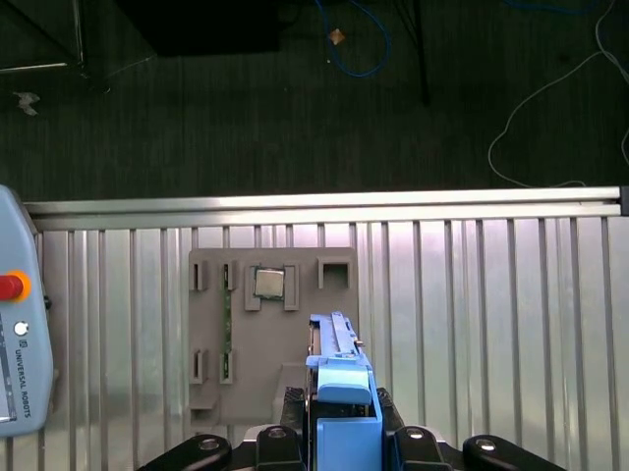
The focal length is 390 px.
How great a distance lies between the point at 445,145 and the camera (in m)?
1.31

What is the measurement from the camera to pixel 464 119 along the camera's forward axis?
1.31 m

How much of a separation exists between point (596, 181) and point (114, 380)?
1.52m

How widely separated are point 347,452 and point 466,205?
426 mm

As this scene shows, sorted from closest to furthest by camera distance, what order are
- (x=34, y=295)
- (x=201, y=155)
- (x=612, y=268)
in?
1. (x=34, y=295)
2. (x=612, y=268)
3. (x=201, y=155)

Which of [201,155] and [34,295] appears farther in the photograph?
[201,155]

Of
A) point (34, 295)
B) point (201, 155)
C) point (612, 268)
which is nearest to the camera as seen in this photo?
point (34, 295)

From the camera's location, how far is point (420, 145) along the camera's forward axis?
131.0cm

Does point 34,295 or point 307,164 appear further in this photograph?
point 307,164

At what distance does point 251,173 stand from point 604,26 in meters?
1.33

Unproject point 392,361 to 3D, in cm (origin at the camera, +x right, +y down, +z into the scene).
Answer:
(9.7, 15.1, 48.1)

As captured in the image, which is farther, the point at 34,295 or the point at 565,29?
the point at 565,29

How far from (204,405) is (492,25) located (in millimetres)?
1490

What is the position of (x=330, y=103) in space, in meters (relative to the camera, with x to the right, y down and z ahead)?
(0.054, -0.461, 1.310)

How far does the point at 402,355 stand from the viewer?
481 mm

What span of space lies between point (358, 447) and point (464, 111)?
1.39 m

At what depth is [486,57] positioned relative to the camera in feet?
4.35

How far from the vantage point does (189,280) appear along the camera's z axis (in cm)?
46.3

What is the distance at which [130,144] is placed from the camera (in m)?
1.30

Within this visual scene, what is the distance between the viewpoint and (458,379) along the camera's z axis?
48.0cm

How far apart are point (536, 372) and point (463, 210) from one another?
0.22m

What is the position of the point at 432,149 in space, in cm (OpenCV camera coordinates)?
(40.0, -30.6, 131.0)

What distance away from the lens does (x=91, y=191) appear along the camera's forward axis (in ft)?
4.26
